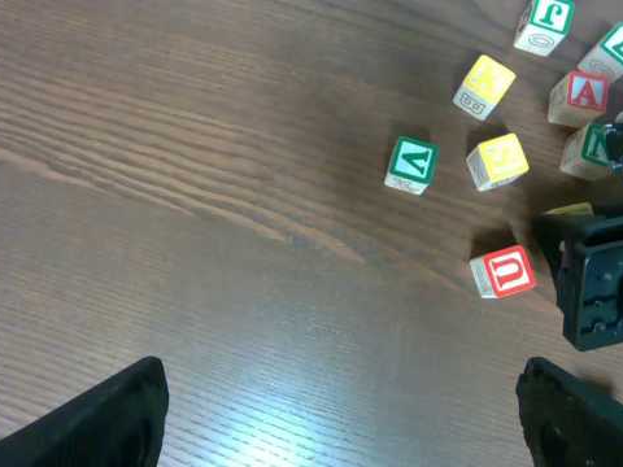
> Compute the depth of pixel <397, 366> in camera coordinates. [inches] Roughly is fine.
12
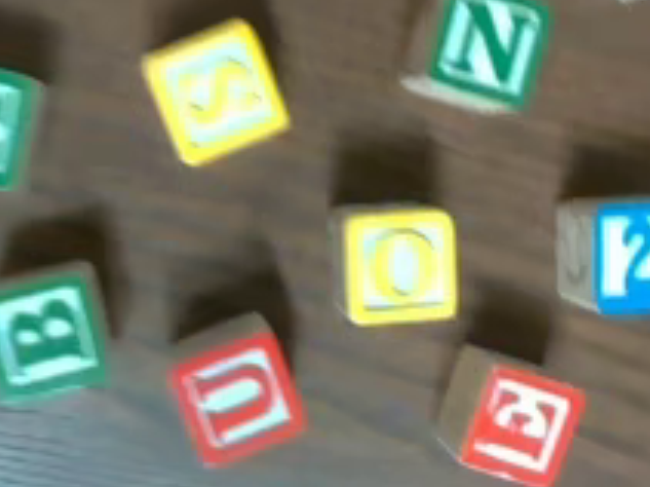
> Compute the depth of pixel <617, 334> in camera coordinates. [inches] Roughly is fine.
13
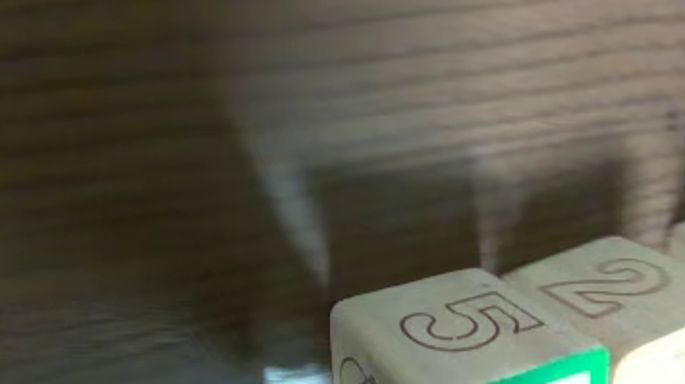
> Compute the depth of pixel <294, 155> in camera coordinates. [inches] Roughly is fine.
4
